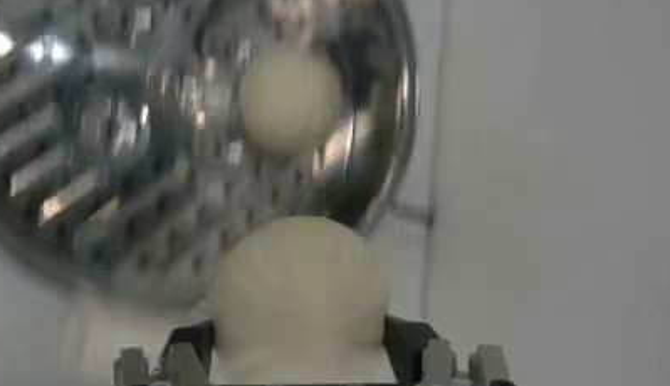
**Estimate the camera's range to the point at x=620, y=365.**
43.5 centimetres

**Estimate the camera's range to the point at x=376, y=14.**
38.9 centimetres

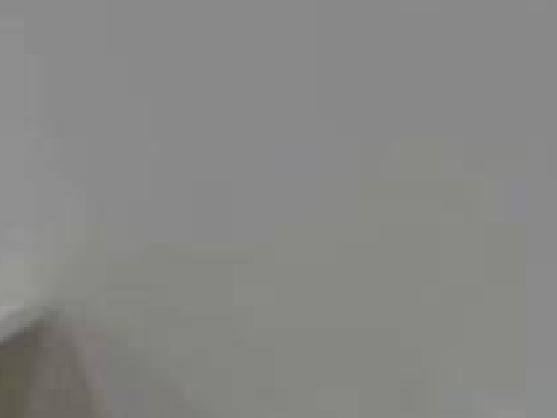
**Estimate the camera's range to the point at x=490, y=152.**
63.6 centimetres

**Estimate the camera's range to the point at x=307, y=186.**
65.9 centimetres

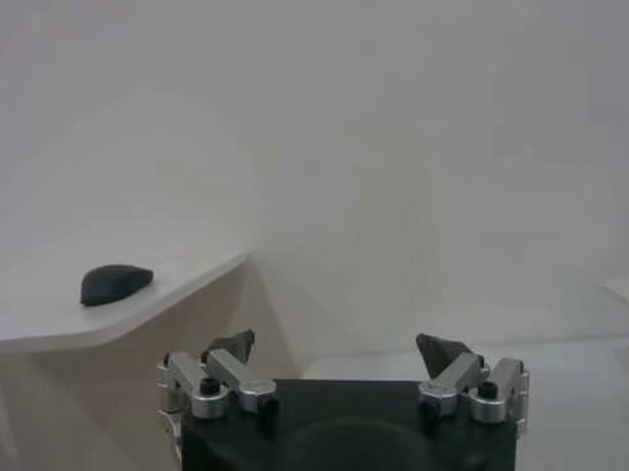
**Estimate the camera's range to the point at x=514, y=53.**
56.7 centimetres

**Estimate the camera's range to the point at x=64, y=282.**
79.1 centimetres

